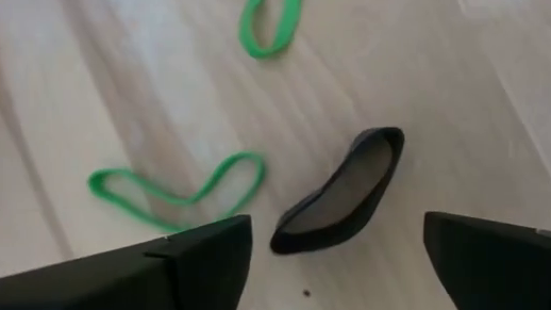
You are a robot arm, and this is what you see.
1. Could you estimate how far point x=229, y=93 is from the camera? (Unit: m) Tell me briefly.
From the lens, point x=229, y=93 is about 0.126m away.
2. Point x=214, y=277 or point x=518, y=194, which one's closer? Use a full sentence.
Of point x=518, y=194 and point x=214, y=277, the lower depth value goes to point x=214, y=277.
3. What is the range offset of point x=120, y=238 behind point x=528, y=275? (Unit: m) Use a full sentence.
Point x=120, y=238 is more remote from the camera than point x=528, y=275 by 0.075m.
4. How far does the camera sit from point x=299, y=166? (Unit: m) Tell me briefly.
Along the camera's viewing axis, point x=299, y=166 is 0.121m out.
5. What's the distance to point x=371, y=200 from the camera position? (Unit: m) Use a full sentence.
The distance from the camera to point x=371, y=200 comes out to 0.114m.
